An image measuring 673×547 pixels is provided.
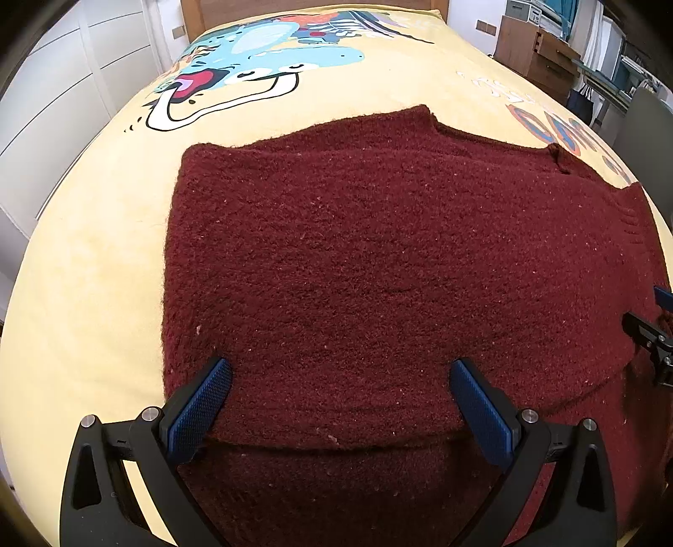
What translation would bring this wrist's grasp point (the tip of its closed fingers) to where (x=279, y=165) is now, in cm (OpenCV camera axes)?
(-3.5, -10.4, 0.7)

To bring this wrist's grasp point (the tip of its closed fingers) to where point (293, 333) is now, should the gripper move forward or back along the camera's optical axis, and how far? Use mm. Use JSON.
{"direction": "back", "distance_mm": 25}

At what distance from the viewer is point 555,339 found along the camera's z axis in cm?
10.4

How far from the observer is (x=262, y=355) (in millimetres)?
102

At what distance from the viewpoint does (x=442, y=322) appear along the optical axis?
0.109 meters

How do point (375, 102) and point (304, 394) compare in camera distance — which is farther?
point (375, 102)

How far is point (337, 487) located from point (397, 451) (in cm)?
2.9

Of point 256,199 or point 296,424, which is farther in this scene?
point 256,199

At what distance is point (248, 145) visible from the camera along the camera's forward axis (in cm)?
15.7

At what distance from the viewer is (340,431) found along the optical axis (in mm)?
89

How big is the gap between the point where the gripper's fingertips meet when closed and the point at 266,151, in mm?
136

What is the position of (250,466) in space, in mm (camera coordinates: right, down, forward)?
(-37, 76, 83)

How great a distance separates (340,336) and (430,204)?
8.7 cm

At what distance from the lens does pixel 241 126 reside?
207 millimetres

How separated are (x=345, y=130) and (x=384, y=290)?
125 millimetres

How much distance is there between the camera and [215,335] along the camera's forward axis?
10.3 centimetres

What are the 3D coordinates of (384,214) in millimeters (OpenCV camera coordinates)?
(23, -36, 128)

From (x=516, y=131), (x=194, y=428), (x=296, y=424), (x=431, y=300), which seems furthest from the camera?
(x=516, y=131)

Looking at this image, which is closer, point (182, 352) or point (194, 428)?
point (194, 428)

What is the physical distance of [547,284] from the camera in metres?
0.117

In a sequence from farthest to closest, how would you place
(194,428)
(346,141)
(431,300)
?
(346,141), (431,300), (194,428)

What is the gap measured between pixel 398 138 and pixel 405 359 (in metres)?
0.149

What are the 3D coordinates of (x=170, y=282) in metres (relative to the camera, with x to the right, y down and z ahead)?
(-0.085, -0.001, 0.109)

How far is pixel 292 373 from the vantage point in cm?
10.0

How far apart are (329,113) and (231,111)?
0.121 metres

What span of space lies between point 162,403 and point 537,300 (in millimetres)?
209

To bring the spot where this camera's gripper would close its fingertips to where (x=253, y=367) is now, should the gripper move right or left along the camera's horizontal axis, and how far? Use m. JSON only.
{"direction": "left", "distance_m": 0.036}
